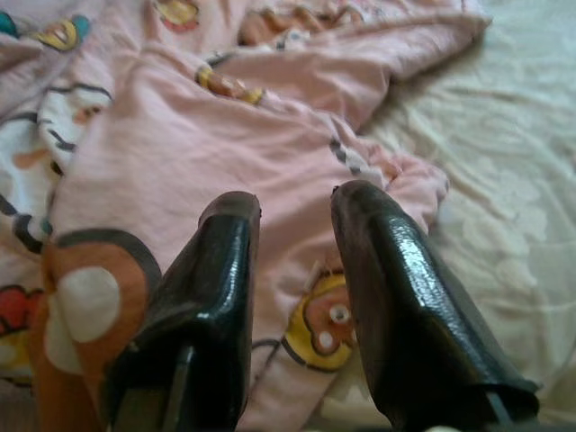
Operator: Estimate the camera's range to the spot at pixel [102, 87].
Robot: I'd estimate 40.6 centimeters.
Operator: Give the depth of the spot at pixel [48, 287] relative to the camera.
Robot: That's 22.1 centimeters.
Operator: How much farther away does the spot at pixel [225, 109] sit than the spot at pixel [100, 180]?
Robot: Around 7.2 centimeters, I think.
